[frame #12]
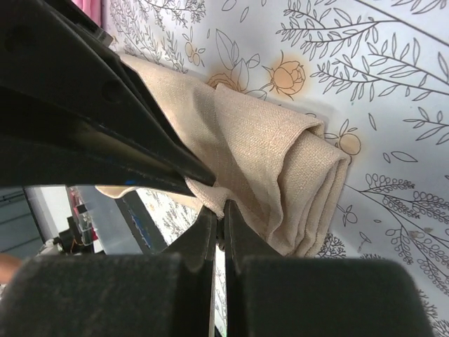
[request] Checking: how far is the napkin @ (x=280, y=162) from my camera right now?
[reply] approx. 123 mm
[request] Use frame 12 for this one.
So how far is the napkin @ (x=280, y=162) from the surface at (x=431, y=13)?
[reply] approx. 71 mm
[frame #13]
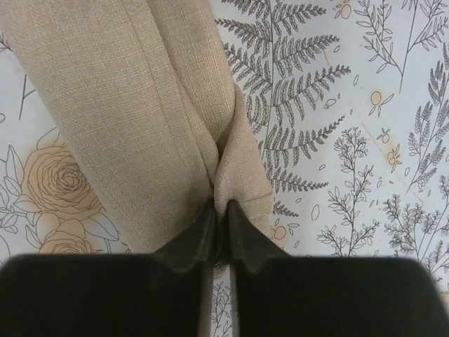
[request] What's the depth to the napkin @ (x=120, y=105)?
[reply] approx. 125 mm
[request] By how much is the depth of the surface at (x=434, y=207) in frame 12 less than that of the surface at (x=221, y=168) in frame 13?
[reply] 33 mm
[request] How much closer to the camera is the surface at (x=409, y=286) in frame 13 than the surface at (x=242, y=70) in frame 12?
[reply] 127 mm
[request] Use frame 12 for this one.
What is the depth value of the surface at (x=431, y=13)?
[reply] approx. 87 mm
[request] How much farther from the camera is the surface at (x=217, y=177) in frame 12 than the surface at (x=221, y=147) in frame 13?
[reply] 29 mm
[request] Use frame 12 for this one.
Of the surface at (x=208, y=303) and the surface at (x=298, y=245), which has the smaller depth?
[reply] the surface at (x=208, y=303)
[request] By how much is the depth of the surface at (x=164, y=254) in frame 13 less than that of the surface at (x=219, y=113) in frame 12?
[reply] 73 mm
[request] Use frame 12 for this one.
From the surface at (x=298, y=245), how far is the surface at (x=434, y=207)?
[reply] approx. 68 mm
